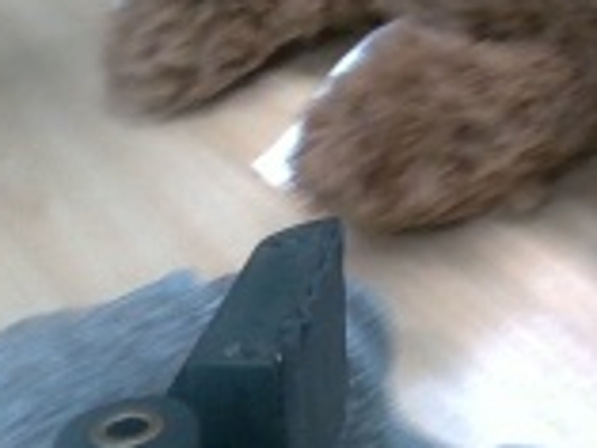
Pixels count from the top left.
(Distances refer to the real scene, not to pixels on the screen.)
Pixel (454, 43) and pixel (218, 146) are 10.1 centimetres apart.
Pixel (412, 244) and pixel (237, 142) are 8.1 centimetres apart.
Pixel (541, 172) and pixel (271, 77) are 12.0 centimetres apart.
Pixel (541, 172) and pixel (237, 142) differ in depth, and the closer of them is pixel (541, 172).
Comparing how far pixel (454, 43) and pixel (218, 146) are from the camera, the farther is pixel (218, 146).
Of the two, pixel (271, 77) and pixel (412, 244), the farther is pixel (271, 77).
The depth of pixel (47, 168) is 29.7 centimetres.
